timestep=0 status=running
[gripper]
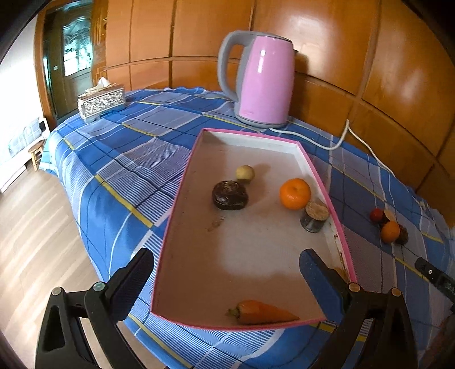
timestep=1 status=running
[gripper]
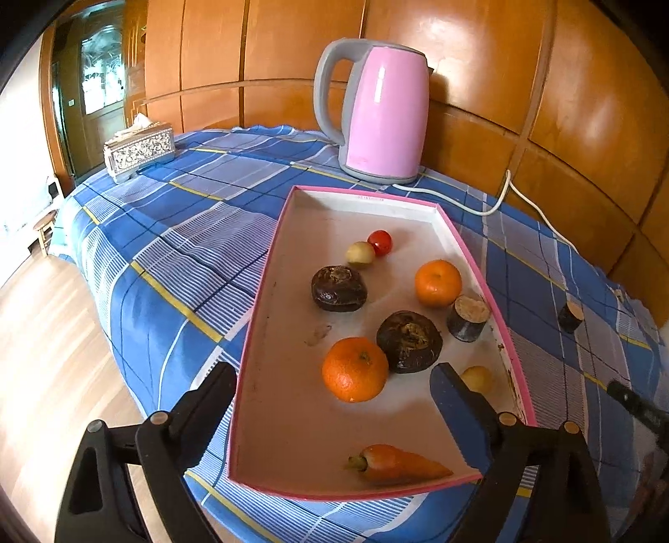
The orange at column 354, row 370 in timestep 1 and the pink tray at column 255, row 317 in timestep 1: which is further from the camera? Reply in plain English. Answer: Between the orange at column 354, row 370 in timestep 1 and the pink tray at column 255, row 317 in timestep 1, the greater distance from the camera belongs to the pink tray.
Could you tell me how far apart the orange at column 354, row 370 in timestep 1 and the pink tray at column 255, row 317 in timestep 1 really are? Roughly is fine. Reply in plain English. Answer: A straight line from the orange at column 354, row 370 in timestep 1 to the pink tray at column 255, row 317 in timestep 1 would be 7cm long.
